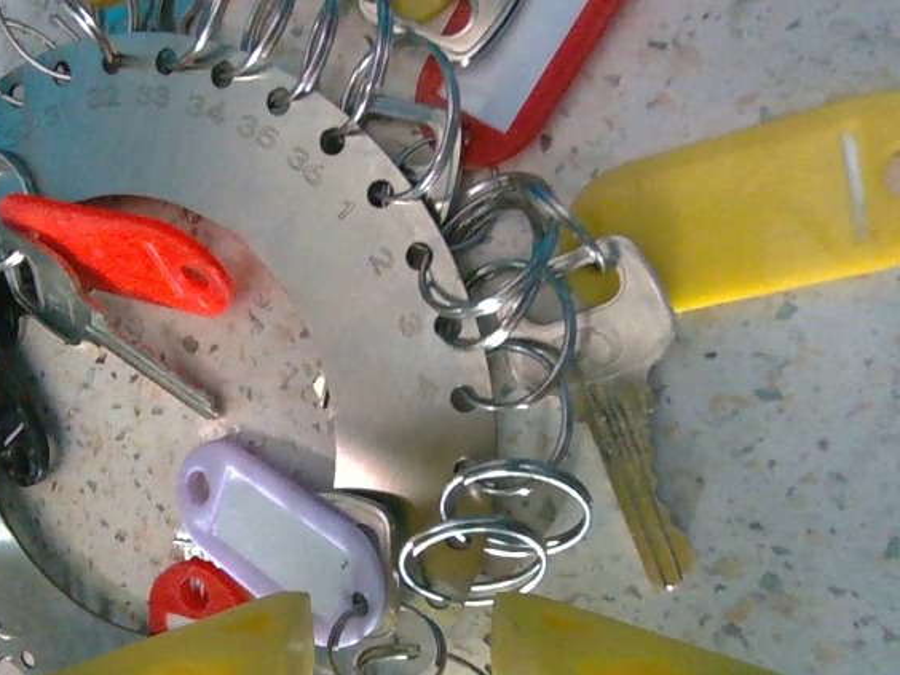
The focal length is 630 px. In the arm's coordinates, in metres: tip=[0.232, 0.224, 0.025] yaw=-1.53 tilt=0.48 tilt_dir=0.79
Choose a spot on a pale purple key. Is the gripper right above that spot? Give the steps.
Pale purple key: pixel (267, 530)
Going straight down, the gripper lands at: (423, 590)
Offset right in the picture: about -0.028 m
Offset up in the picture: about 0.008 m
Picture right, in the arm's axes = (cos(yaw), sin(yaw)) = (cos(-1.53), sin(-1.53)) = (0.041, -0.999)
Picture up, in the arm's axes = (-sin(yaw), cos(yaw)) = (0.999, 0.041)
Move = offset right * picture right + offset up * picture up = -0.028 * (0.041, -0.999) + 0.008 * (0.999, 0.041) = (0.007, 0.028) m
Target = tip + move = (0.232, 0.224) + (0.007, 0.028) = (0.239, 0.252) m
Length of the move = sqrt(0.007^2 + 0.028^2) = 0.029 m
Lined up (within 0.02 m)? 0.029 >= 0.02, so no
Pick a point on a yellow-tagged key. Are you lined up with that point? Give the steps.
Yellow-tagged key: pixel (784, 203)
Going straight down, the gripper lands at: (423, 590)
Offset right in the picture: about 0.049 m
Offset up in the picture: about 0.059 m
Picture right, in the arm's axes = (cos(yaw), sin(yaw)) = (cos(-1.53), sin(-1.53)) = (0.041, -0.999)
Picture up, in the arm's axes = (-sin(yaw), cos(yaw)) = (0.999, 0.041)
Move = offset right * picture right + offset up * picture up = 0.049 * (0.041, -0.999) + 0.059 * (0.999, 0.041) = (0.061, -0.047) m
Target = tip + move = (0.232, 0.224) + (0.061, -0.047) = (0.293, 0.177) m
Length of the move = sqrt(0.061^2 + (-0.047)^2) = 0.077 m
Lined up (within 0.02 m)? 0.077 >= 0.02, so no
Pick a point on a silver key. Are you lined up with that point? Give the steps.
Silver key: pixel (43, 286)
Going straight down, the gripper lands at: (423, 590)
Offset right in the picture: about -0.073 m
Offset up in the picture: about 0.052 m
Picture right, in the arm's axes = (cos(yaw), sin(yaw)) = (cos(-1.53), sin(-1.53)) = (0.041, -0.999)
Picture up, in the arm's axes = (-sin(yaw), cos(yaw)) = (0.999, 0.041)
Move = offset right * picture right + offset up * picture up = -0.073 * (0.041, -0.999) + 0.052 * (0.999, 0.041) = (0.049, 0.075) m
Target = tip + move = (0.232, 0.224) + (0.049, 0.075) = (0.281, 0.299) m
Length of the move = sqrt(0.049^2 + 0.075^2) = 0.090 m
Lined up (within 0.02 m)? 0.090 >= 0.02, so no
